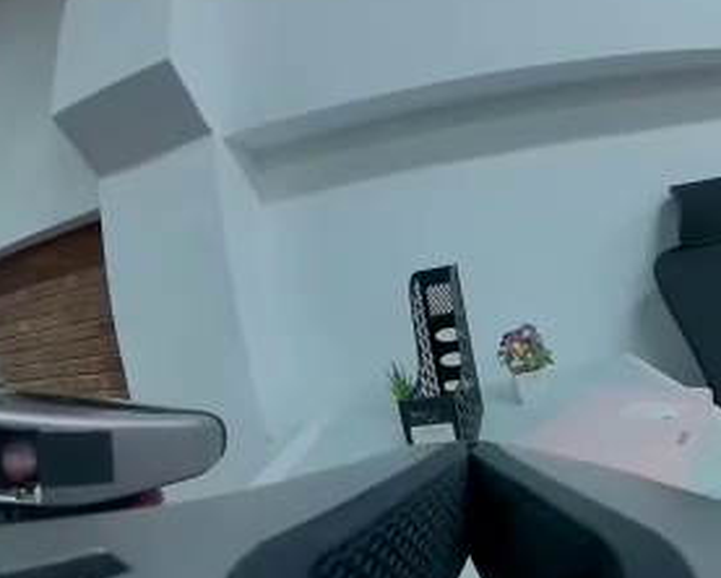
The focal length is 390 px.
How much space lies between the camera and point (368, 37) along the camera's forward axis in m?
0.858

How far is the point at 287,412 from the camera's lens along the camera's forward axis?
41.33 inches

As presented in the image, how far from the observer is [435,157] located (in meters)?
0.988

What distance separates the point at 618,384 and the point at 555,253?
378mm

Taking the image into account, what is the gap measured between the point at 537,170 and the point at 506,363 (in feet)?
1.695

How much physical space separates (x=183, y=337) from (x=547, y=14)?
1.198 meters

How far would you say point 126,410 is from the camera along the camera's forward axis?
0.136m

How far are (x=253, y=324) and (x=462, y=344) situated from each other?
522mm

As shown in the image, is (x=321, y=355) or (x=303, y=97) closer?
(x=303, y=97)

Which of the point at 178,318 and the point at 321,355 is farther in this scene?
the point at 321,355

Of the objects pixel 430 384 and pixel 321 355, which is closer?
pixel 430 384

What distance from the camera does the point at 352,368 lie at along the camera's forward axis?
107.9cm

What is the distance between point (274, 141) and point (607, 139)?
91.3cm

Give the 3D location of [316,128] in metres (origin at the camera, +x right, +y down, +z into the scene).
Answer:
(-0.129, -0.419, 1.013)

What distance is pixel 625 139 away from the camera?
33.12 inches

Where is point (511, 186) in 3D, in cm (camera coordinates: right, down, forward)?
(38.3, -26.7, 93.9)

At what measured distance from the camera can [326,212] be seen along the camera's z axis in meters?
1.079

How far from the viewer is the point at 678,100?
30.92 inches

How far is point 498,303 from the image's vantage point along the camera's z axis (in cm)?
96.6

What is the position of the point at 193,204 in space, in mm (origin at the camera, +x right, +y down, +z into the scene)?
(-418, -201, 972)

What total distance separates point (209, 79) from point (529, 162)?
862 millimetres
